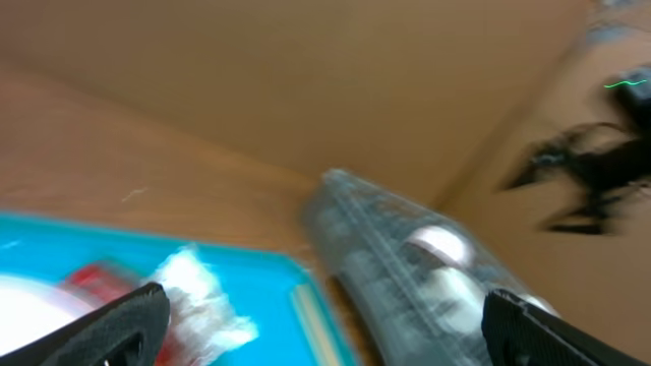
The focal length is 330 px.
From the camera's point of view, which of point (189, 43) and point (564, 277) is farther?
point (564, 277)

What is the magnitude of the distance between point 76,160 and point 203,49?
0.261 meters

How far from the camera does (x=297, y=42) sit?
580 mm

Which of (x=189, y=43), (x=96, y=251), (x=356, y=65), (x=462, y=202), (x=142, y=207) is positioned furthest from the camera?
(x=462, y=202)

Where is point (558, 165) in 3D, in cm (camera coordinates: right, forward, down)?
(31.0, 43.7, -2.5)

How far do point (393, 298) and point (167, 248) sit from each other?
10.61 inches

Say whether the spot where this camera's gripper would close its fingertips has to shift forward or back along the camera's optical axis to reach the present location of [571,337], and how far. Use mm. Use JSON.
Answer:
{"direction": "back", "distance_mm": 30}

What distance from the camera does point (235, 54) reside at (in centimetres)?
55.2

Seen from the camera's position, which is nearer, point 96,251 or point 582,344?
point 582,344

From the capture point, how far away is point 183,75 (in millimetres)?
540

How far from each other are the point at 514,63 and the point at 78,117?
0.910m

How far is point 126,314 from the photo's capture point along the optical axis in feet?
0.249

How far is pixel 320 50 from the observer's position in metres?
0.606

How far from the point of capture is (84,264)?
27.4cm

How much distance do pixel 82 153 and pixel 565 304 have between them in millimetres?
1024

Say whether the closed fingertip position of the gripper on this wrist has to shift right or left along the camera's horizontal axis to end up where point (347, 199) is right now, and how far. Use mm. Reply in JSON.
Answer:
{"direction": "right", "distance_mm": 34}

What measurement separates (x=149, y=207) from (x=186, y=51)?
0.277m

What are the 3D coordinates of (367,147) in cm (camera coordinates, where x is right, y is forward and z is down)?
(9.9, 79.5, -8.7)

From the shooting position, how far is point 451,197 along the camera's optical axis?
1.057 meters

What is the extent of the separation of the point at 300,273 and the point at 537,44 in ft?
2.678

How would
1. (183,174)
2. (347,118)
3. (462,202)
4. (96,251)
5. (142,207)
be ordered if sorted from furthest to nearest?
1. (462,202)
2. (347,118)
3. (183,174)
4. (142,207)
5. (96,251)

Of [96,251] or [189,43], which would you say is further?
[189,43]

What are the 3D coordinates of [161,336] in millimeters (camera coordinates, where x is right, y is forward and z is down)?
(-47, 92, 43)

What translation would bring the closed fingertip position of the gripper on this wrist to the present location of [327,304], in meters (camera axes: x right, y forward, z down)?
(0.002, 0.332, 0.122)

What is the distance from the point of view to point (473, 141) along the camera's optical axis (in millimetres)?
941

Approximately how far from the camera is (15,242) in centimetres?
25.5

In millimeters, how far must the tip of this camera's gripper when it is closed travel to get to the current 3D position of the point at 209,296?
203
